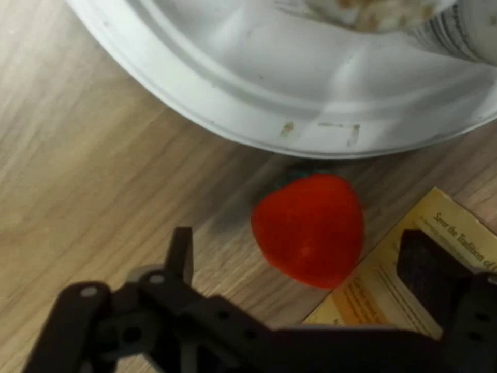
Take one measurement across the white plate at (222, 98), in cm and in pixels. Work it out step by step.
Physical span ≈ 14.6 cm
Edges: (88, 30), (477, 127)
Span in the image = √((477 - 88)² + (127 - 30)²) = 401 px
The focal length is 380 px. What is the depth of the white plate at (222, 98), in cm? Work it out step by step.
Distance = focal length · physical span / span in the image = 380 · 14.6 / 401 = 13.8 cm
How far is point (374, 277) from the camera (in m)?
0.175
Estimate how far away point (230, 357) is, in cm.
8.0
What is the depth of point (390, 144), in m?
0.147
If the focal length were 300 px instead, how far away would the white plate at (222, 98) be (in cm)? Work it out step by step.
Distance = focal length · physical span / span in the image = 300 · 14.6 / 401 = 10.9 cm
